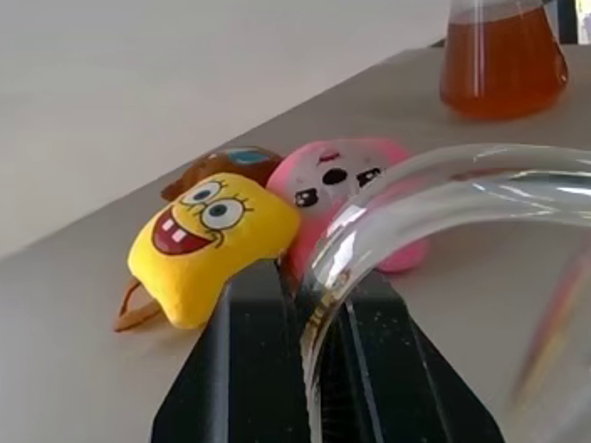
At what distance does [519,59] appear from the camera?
1.617ft

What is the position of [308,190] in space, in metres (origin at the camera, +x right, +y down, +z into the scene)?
(0.006, -0.017, 0.366)

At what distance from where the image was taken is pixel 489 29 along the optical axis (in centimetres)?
48.9

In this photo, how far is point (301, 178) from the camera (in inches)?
14.58

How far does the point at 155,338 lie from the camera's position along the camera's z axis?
353mm

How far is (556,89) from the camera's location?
509mm

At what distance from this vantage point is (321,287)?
0.081 m

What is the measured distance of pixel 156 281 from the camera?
345mm

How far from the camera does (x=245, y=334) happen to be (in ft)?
0.235

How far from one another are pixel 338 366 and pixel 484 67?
46.0cm

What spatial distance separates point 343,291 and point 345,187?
0.281 m

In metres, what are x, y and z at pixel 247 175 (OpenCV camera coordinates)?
(-0.029, -0.028, 0.405)

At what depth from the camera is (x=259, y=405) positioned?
64 millimetres

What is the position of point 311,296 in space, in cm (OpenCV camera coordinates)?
(0.2, 0.9, 8.2)

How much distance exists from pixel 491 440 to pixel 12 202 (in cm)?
63.8
